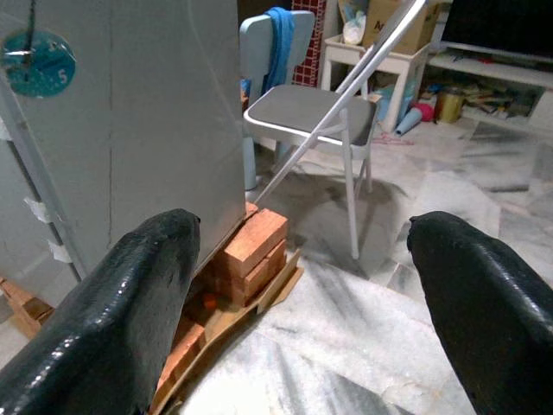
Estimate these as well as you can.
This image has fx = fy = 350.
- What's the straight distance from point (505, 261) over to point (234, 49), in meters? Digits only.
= 0.714
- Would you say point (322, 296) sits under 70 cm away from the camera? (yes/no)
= no
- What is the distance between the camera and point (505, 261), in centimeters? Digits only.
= 6.9
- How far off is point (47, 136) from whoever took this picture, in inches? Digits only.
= 16.0
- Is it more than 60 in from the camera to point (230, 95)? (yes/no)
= no
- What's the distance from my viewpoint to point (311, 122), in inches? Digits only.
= 39.9
